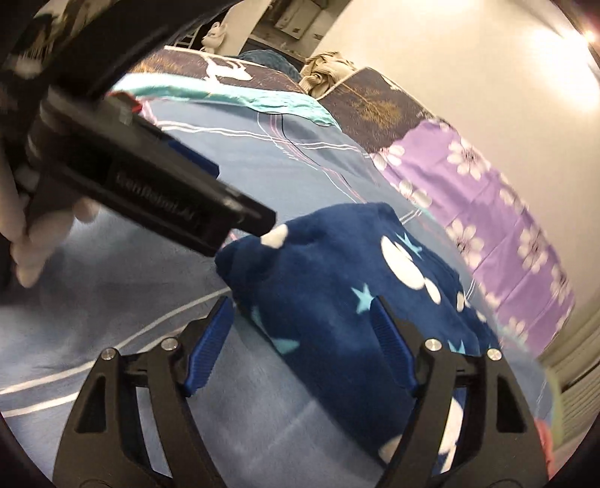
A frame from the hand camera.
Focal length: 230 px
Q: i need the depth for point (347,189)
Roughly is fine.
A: Looking through the camera, point (347,189) is about 44 cm away.
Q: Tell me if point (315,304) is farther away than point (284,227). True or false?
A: false
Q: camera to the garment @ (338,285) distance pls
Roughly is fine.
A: The garment @ (338,285) is at a depth of 16 cm.
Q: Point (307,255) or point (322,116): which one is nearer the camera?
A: Of point (322,116) and point (307,255), the one nearer the lens is point (307,255).
